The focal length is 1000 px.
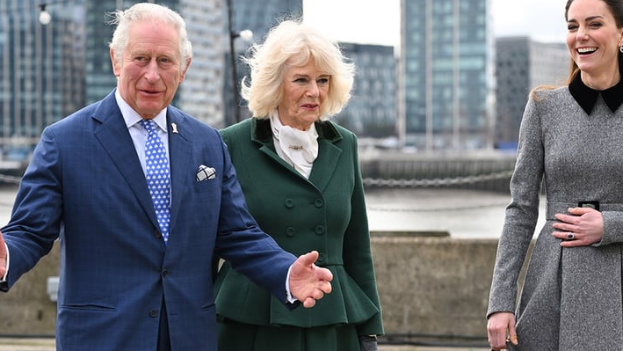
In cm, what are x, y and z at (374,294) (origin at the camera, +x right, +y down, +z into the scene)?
(22, 42, 352)

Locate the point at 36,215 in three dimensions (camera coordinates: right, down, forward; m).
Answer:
(-0.72, 0.10, 2.65)

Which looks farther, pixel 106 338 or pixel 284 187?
pixel 284 187

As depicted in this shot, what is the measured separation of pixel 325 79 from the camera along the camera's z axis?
3.46 meters

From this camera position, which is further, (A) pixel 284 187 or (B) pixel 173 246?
(A) pixel 284 187

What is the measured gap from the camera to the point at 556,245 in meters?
2.89

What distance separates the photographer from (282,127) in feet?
11.3

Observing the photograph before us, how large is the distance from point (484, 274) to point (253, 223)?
414 cm

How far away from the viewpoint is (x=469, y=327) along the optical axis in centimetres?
693

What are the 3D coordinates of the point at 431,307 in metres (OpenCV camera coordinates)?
(0.84, 0.92, 6.95)

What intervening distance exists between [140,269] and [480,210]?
3274cm

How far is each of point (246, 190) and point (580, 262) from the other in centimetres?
113

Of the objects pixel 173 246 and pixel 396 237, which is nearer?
pixel 173 246

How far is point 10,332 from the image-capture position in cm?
742

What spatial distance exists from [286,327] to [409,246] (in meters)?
3.76

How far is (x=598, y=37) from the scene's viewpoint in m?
2.88

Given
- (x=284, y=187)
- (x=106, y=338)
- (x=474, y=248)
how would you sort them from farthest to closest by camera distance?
1. (x=474, y=248)
2. (x=284, y=187)
3. (x=106, y=338)

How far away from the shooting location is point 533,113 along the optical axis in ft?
9.83

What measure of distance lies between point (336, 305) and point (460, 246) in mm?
3740

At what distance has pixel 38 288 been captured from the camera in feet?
24.2

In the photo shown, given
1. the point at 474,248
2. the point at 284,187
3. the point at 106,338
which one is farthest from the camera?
the point at 474,248

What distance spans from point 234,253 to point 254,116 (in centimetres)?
68

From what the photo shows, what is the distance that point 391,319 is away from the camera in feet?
23.1
